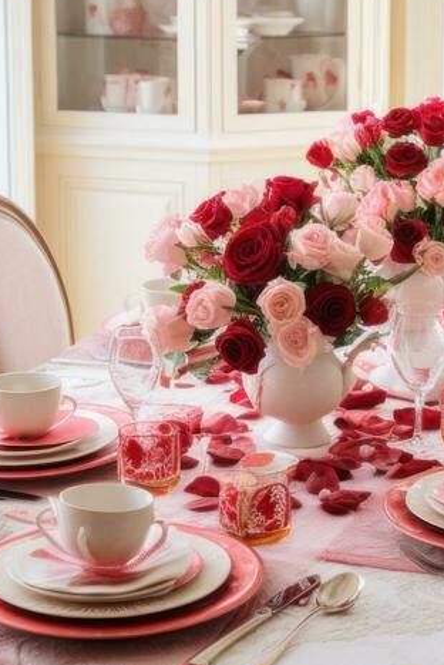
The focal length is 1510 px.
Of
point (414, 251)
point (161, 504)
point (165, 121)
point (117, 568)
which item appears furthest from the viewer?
point (165, 121)

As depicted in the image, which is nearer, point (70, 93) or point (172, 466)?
point (172, 466)

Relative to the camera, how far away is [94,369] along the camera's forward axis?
2.31 m

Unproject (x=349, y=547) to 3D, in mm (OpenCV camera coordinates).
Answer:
(135, 227, 1615)

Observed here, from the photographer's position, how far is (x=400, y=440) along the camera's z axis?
1.98 meters

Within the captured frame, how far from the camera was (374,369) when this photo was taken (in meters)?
2.28

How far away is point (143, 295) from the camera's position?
220 cm

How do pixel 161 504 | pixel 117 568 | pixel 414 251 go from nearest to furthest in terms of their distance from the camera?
pixel 117 568 < pixel 161 504 < pixel 414 251

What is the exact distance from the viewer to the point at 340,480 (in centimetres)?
183

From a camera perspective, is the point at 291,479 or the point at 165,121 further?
the point at 165,121

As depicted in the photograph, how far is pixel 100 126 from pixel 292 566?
7.90ft

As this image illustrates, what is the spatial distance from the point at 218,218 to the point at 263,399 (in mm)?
236

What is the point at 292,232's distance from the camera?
5.85 ft

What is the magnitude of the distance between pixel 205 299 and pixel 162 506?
242mm

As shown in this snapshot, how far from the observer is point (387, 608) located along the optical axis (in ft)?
4.79

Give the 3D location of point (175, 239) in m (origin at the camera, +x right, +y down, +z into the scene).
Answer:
(-0.06, -0.12, 1.90)

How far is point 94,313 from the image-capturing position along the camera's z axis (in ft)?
12.9

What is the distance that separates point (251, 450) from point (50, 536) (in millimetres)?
474

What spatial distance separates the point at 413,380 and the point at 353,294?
0.14 metres

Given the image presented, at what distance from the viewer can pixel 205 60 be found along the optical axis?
12.1ft

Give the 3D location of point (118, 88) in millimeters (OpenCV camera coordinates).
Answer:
(-260, -612, 3808)

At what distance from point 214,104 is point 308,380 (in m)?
1.93

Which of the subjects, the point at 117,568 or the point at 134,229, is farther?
the point at 134,229
